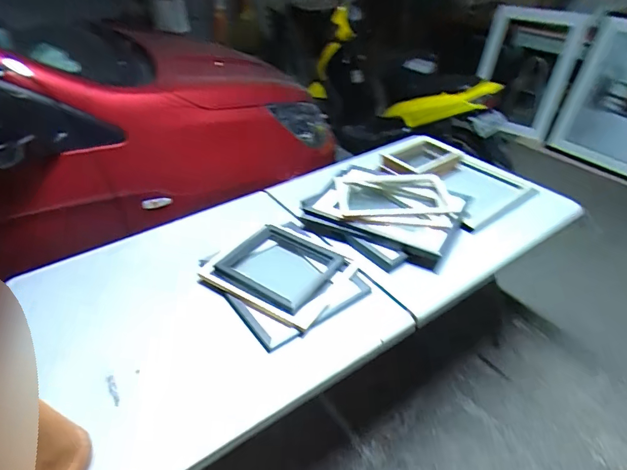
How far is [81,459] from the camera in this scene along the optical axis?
37.0 centimetres

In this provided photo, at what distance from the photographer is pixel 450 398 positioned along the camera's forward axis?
157.4 cm

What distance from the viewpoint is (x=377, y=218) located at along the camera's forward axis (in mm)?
1140

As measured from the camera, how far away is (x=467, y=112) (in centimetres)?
246.5

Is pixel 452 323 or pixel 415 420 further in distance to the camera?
pixel 452 323

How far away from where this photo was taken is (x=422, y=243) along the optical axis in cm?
114.5

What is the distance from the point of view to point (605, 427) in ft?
4.929

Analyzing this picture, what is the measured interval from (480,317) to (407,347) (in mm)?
376

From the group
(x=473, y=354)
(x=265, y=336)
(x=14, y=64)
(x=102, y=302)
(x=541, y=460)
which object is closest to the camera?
(x=265, y=336)

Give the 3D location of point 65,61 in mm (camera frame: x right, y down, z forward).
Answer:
(-843, -592, 1389)

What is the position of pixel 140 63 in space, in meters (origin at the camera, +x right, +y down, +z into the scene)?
(-0.728, -0.722, 1.719)

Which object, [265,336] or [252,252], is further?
[252,252]

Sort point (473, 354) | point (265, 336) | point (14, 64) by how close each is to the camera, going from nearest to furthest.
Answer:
point (265, 336)
point (14, 64)
point (473, 354)

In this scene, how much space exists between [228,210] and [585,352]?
158.7 centimetres

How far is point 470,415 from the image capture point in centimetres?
152.9

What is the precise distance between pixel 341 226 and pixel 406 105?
164.7cm

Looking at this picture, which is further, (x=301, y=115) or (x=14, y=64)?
(x=301, y=115)

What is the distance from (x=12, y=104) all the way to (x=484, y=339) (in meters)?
1.846

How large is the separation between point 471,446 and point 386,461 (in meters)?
0.304

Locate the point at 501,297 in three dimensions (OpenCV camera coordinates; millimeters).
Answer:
(846, 280, 1841)

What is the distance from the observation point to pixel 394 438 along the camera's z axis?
1475 mm

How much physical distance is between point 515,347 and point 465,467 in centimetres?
58.6

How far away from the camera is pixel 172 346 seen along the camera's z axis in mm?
1021
